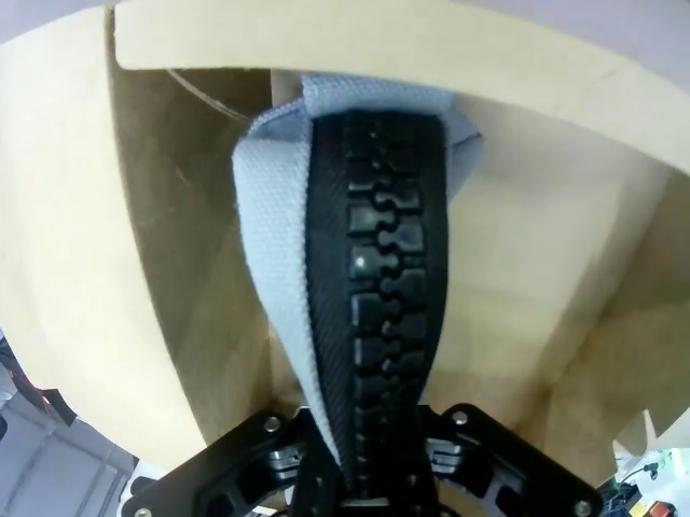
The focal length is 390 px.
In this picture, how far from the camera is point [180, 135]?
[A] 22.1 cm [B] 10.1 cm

B

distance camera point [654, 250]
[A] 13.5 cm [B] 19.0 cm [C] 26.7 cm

A

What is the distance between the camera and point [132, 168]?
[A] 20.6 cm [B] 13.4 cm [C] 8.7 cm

C

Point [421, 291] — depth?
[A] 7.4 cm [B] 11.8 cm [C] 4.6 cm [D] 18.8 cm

A

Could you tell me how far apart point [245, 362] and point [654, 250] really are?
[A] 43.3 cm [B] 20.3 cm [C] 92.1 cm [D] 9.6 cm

B

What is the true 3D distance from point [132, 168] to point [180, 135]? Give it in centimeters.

2.0 cm

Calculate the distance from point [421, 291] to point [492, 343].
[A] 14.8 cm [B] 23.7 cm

A

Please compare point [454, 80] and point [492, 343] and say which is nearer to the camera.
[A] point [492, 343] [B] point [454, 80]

B

